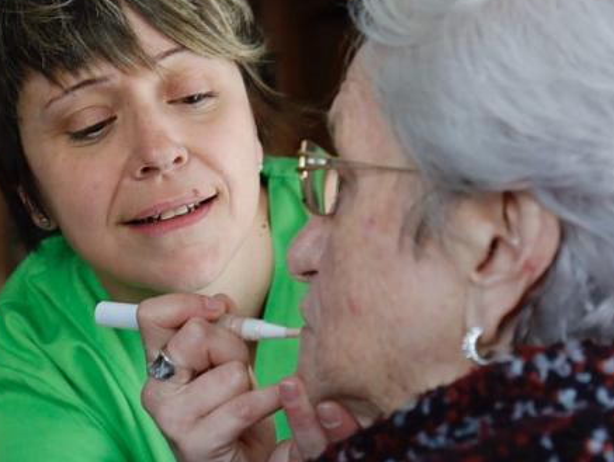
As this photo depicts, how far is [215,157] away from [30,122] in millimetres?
251

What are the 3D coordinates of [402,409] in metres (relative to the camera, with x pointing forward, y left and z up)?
(1.04, -0.07, -0.13)

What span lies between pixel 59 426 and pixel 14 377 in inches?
4.0

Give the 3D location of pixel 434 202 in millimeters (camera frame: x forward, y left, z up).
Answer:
(1057, -93, 21)

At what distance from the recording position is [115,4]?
1.65 metres

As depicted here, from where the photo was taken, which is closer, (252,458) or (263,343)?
(252,458)

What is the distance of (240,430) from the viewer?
1.33 meters

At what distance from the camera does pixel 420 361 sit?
1103 millimetres

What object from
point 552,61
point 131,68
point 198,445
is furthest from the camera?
point 131,68

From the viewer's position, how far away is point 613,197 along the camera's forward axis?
3.28 feet

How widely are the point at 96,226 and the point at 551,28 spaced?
0.79 m

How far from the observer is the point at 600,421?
3.12 ft

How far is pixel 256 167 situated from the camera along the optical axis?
1.71 meters

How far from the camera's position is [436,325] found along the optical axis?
1.08m

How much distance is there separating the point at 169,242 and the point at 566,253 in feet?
2.17

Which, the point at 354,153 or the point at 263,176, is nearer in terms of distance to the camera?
the point at 354,153

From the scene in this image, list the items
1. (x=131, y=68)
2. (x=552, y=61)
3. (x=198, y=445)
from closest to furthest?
(x=552, y=61) < (x=198, y=445) < (x=131, y=68)

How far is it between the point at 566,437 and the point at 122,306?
24.7 inches

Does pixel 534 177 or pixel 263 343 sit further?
pixel 263 343

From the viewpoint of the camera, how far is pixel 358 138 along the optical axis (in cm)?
111

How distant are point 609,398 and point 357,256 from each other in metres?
0.23

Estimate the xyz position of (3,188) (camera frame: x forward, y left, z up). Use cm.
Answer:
(191, 40, 6)

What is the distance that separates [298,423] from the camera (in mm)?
1212
